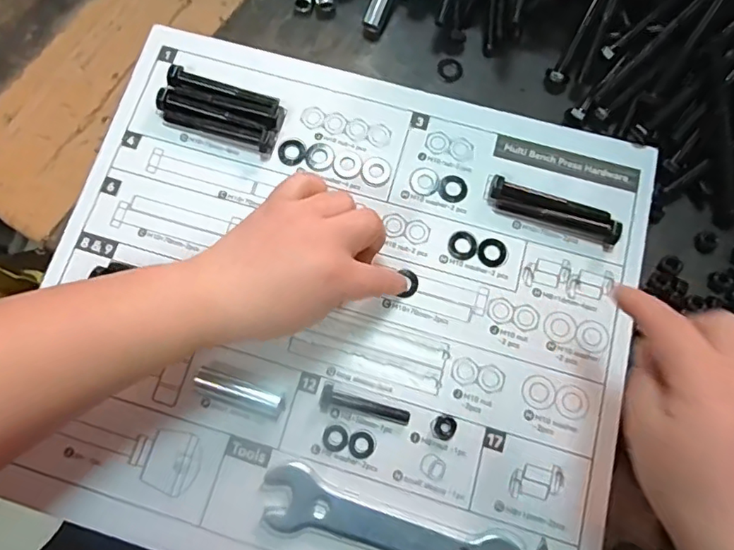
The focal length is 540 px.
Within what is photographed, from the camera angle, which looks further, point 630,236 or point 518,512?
point 630,236

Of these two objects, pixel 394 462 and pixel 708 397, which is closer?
pixel 708 397

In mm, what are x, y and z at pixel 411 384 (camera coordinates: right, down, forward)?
(28, 68, 348)

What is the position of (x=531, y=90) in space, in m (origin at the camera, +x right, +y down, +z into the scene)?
(0.124, -0.140, 0.408)

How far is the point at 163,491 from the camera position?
33.4cm

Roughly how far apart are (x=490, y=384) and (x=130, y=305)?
0.217 metres

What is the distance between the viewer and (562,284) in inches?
14.26

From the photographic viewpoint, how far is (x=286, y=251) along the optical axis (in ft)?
0.957

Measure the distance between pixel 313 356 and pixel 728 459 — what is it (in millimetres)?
219

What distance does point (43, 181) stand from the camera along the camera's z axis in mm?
388

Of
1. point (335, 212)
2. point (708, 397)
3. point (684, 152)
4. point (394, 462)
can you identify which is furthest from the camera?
point (684, 152)

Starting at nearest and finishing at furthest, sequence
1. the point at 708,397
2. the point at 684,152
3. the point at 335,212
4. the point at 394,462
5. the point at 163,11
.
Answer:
the point at 708,397 < the point at 335,212 < the point at 394,462 < the point at 684,152 < the point at 163,11

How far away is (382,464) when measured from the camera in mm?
337

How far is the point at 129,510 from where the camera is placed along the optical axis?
1.093 feet

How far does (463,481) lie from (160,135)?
1.007 ft

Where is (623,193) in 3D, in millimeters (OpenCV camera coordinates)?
(176, -56, 376)

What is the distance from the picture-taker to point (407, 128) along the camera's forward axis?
384 millimetres

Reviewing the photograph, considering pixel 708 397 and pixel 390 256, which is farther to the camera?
pixel 390 256

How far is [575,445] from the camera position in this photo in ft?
1.111

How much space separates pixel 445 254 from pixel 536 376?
0.314 ft

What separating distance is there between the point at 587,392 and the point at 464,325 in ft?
0.277

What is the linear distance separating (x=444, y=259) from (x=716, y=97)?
0.210m

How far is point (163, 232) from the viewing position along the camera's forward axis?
0.368m
